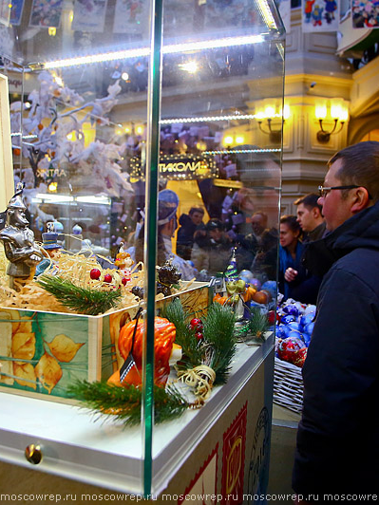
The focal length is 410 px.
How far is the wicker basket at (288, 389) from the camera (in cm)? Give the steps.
Opposite edges: (276, 357), (300, 414)
Real span ≈ 23.5 cm
Apparent span = √((300 − 276)² + (414 − 357)²) = 62 px
Depth = focal length × real span / apparent span = 410 × 23.5 / 62 = 155.4 cm
